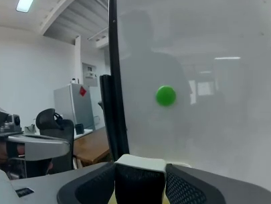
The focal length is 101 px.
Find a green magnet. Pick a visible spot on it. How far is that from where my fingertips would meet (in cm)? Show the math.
Where the fingertips would meet: at (134, 159), depth ≈ 10.7 cm
Green magnet: at (165, 96), depth ≈ 17.0 cm
Ahead = object depth - fingertip depth = 17.0 - 10.7 = 6.3 cm
Right of the fingertips ≈ 5.0 cm
Down from the fingertips ≈ -7.9 cm
Total distance = √(ahead² + right² + down²) = √(6.3² + 5.0² + (-7.9)²) = 11.3 cm
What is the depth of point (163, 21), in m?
0.156
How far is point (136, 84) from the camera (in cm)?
19.2
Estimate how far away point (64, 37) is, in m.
2.266
